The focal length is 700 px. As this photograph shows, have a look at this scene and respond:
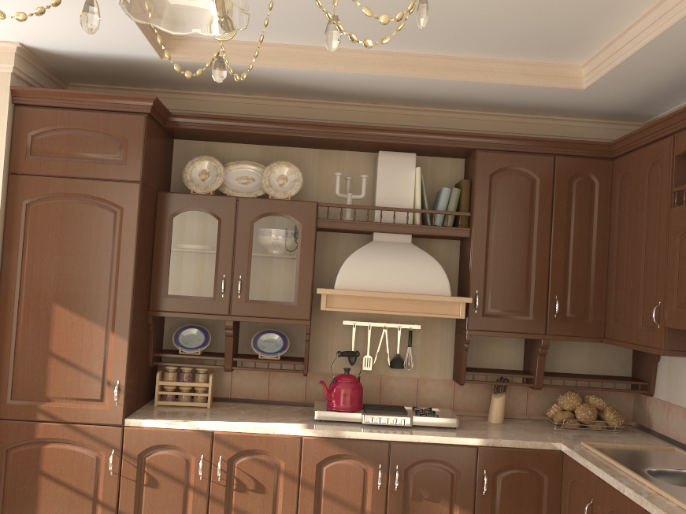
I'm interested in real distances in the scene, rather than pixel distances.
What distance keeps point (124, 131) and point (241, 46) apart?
2.19 feet

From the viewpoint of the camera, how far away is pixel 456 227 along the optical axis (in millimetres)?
3706

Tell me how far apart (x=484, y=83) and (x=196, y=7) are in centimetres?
291

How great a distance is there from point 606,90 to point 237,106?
190 centimetres

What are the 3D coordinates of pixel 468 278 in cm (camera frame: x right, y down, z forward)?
(64, 11, 358)

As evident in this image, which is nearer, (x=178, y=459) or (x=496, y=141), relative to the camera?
(x=178, y=459)

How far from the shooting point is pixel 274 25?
3.01m

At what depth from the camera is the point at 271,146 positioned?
3.83 m

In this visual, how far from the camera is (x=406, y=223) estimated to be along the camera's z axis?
3.59m

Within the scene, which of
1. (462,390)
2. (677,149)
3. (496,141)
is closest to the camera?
(677,149)

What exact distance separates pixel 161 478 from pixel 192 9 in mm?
2934

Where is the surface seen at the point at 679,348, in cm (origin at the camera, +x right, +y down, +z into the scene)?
(142, 39, 295)

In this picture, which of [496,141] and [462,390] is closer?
[496,141]

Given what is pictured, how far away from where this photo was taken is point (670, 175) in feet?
9.78

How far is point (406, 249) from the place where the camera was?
360 cm

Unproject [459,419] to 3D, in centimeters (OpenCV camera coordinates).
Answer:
(61, 86, 368)

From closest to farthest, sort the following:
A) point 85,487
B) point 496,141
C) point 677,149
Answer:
point 677,149 → point 85,487 → point 496,141

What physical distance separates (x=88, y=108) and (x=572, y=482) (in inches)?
109

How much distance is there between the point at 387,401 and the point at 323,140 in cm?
144

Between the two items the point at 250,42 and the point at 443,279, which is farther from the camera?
the point at 443,279

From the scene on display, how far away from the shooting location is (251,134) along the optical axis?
3559 millimetres

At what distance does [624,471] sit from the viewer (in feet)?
9.07

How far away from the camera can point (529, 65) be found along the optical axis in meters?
3.28
